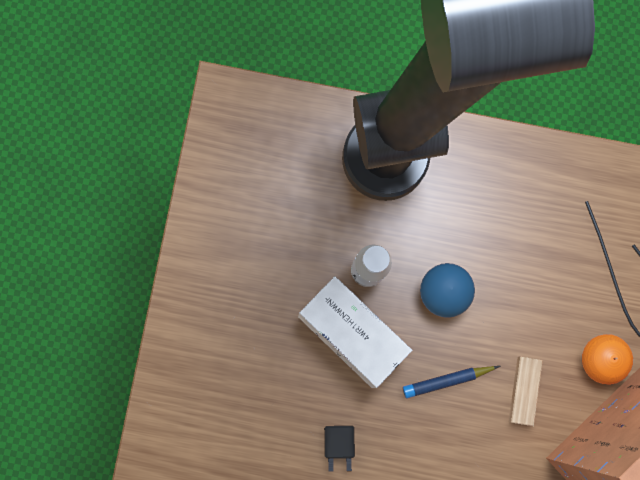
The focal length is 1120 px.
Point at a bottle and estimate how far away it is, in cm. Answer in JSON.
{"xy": [371, 265], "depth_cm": 127.6}
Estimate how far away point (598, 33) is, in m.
2.23
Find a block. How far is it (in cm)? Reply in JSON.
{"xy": [525, 391], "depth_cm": 137.1}
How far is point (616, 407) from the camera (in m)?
1.32
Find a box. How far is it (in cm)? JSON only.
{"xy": [354, 333], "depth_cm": 131.1}
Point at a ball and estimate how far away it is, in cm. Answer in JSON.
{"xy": [447, 290], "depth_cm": 133.5}
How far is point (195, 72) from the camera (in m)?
2.19
